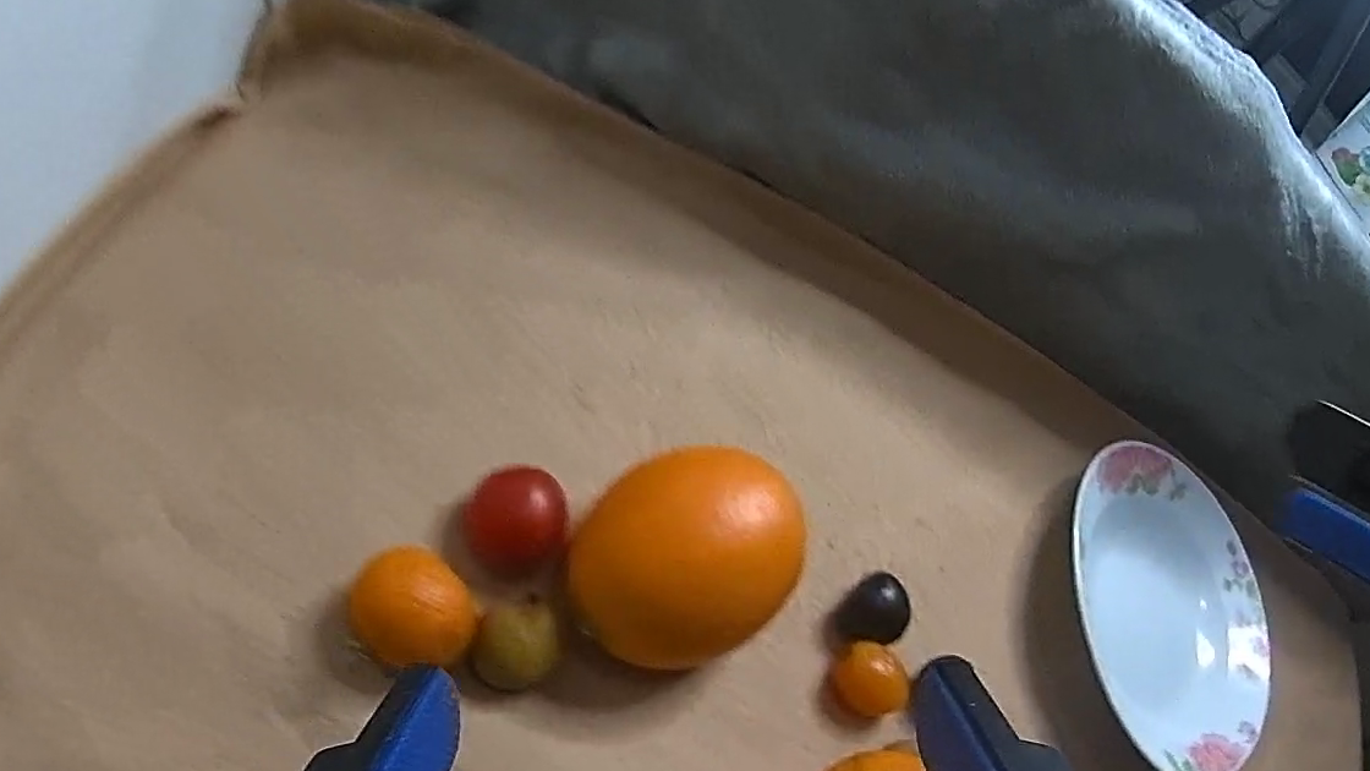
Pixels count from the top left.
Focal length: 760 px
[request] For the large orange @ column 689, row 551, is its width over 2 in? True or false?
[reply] True
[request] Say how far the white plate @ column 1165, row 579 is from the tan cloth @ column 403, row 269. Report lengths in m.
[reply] Approx. 0.401 m
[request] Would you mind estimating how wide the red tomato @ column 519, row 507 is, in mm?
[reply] Approx. 32 mm
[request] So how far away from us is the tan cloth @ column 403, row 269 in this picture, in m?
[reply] Approx. 0.266 m
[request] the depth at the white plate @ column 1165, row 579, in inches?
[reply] Approx. 13.8 in
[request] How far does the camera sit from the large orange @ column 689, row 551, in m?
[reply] Approx. 0.208 m
